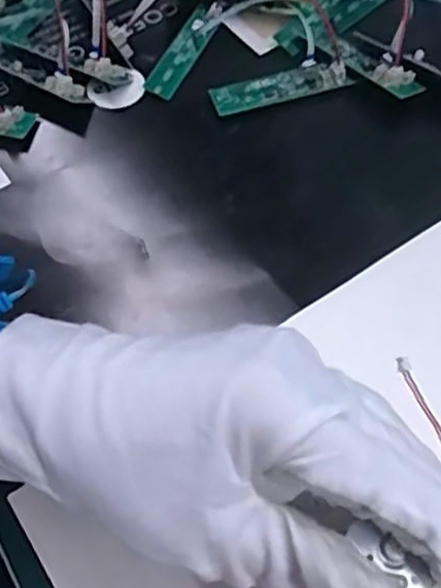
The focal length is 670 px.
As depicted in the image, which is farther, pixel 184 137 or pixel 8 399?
pixel 184 137

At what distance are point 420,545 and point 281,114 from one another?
26.9 cm

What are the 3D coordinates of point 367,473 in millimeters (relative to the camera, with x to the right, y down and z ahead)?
(34, 42, 157)

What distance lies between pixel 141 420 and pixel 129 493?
0.019 meters

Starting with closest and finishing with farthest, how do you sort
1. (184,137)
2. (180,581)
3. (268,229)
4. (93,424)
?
(93,424) → (180,581) → (268,229) → (184,137)

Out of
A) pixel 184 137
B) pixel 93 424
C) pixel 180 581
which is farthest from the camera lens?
pixel 184 137

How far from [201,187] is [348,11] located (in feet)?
0.521

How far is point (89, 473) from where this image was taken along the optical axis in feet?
0.574

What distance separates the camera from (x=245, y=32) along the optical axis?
40.8 centimetres

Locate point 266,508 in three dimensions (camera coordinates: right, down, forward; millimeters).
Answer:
(12, 55, 172)

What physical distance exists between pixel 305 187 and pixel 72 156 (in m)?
0.126

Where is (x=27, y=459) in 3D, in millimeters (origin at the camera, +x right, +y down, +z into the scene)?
(-54, 46, 184)

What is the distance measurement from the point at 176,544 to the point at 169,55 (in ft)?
1.006

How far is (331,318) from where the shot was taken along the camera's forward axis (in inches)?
11.79

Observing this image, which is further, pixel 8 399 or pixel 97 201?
pixel 97 201

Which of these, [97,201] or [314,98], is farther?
[314,98]

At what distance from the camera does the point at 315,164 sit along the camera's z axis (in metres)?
0.363

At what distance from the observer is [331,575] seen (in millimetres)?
159

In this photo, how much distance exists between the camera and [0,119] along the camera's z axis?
14.33 inches

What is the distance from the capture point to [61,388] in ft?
0.603

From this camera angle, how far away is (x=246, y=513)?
0.170 meters

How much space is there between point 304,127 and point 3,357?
23.8cm

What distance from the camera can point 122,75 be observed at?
38.9 centimetres
